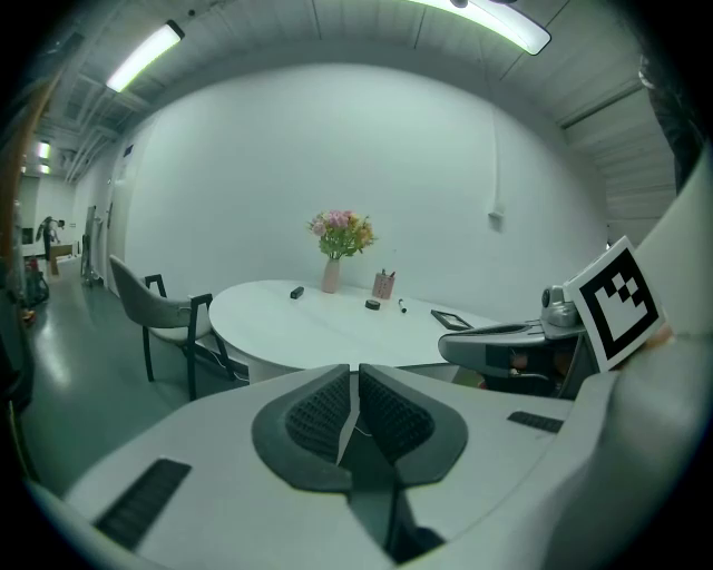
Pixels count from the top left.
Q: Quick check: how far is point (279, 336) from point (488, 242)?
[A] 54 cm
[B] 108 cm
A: [B]
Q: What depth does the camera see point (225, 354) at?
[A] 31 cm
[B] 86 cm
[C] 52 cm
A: [B]
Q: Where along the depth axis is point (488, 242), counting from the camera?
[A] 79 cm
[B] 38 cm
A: [A]
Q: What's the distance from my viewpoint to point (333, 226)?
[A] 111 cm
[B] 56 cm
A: [B]
